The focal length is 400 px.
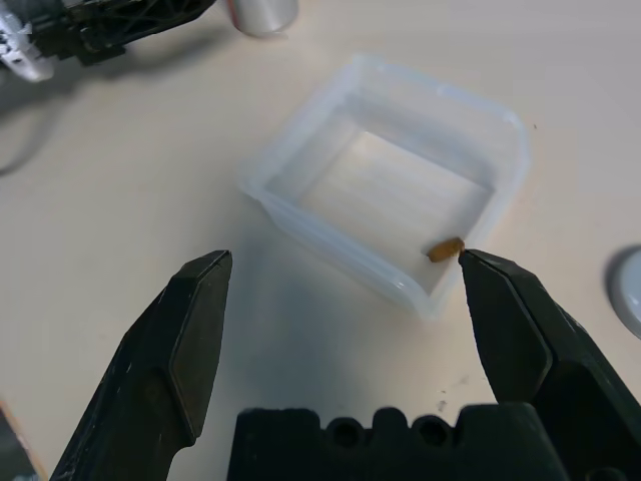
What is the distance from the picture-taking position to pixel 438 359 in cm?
18.3

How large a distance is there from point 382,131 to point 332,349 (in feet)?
0.449

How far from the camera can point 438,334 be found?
0.617 feet

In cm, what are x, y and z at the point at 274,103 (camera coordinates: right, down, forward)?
(-2.8, -9.5, 27.5)

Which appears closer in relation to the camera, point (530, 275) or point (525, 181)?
point (530, 275)

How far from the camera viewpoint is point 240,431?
62 mm

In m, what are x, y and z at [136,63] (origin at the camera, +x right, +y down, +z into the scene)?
(-0.144, -0.142, 0.317)

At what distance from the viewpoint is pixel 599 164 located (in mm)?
219

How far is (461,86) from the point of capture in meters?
0.258

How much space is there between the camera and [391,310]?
0.197 m

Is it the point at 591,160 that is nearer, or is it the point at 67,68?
the point at 591,160

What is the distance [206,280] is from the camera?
0.329 feet

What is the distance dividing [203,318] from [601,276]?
19.3 centimetres

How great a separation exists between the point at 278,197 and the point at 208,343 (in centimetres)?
14.3

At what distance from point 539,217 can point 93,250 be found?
9.99 inches

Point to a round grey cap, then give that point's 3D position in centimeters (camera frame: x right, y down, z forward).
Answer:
(631, 292), at (14.8, 2.4, 18.2)

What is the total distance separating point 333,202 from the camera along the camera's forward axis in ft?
0.749
